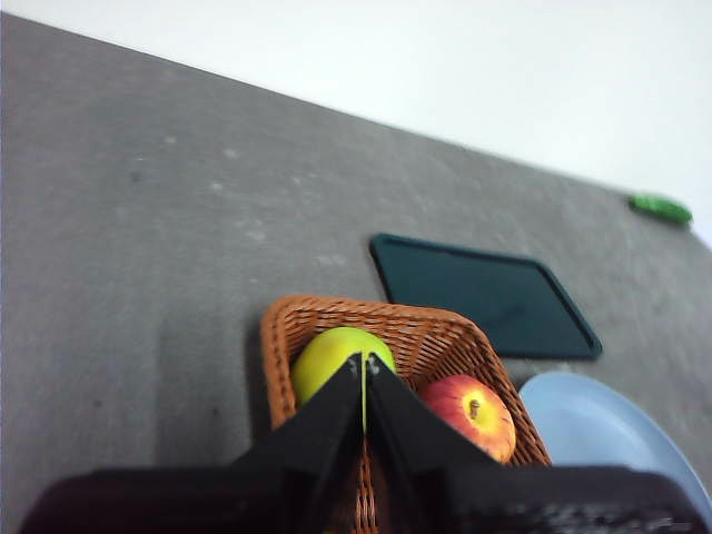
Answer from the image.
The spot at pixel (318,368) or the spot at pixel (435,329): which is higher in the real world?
the spot at pixel (318,368)

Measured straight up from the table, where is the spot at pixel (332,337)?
7.6 centimeters

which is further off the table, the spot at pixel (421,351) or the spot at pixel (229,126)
the spot at pixel (421,351)

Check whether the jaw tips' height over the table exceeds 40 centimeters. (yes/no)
no

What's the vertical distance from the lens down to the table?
32.1 centimeters

